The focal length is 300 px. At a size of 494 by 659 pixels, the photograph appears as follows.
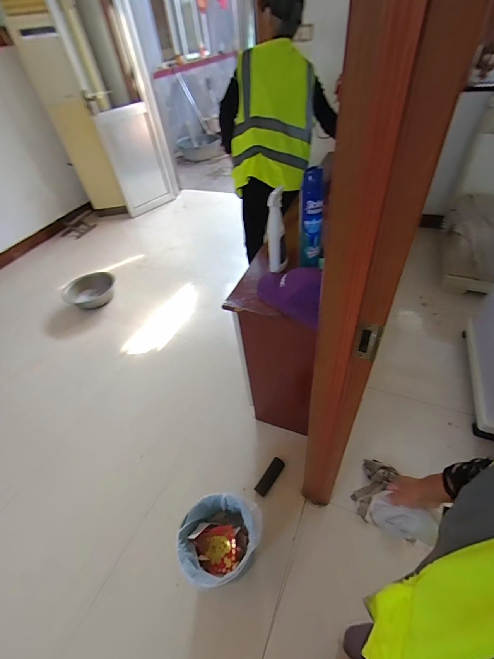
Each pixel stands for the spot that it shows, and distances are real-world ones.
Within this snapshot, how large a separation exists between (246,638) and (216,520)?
359 millimetres

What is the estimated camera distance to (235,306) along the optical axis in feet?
3.092

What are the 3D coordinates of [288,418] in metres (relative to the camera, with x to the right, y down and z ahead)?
(0.193, 0.413, 1.382)

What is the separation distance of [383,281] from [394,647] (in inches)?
15.40

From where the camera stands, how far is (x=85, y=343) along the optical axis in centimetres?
213.4

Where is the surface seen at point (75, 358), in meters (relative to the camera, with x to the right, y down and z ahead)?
(-1.164, 0.197, 2.098)

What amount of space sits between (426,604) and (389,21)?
486 millimetres

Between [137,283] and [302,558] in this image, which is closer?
[302,558]

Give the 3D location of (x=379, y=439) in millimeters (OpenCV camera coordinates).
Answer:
(602, 502, 1336)

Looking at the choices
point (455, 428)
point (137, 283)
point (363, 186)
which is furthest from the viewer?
point (137, 283)

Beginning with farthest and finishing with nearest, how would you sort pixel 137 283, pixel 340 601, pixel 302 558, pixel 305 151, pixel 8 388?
pixel 137 283 → pixel 8 388 → pixel 305 151 → pixel 302 558 → pixel 340 601

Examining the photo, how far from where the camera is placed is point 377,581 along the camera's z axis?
3.264ft

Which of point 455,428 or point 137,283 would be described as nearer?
point 455,428

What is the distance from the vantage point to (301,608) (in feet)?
3.266

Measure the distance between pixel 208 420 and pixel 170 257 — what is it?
4.498ft

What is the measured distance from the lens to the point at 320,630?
3.103 ft

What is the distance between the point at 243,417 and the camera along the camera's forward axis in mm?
2024

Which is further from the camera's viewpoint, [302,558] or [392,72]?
[302,558]

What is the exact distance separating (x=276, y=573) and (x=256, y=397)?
25.00 inches

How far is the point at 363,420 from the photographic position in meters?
1.402

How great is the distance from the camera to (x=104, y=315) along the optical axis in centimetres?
224.8

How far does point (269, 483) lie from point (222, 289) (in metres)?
1.513

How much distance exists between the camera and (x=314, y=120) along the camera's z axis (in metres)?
1.544
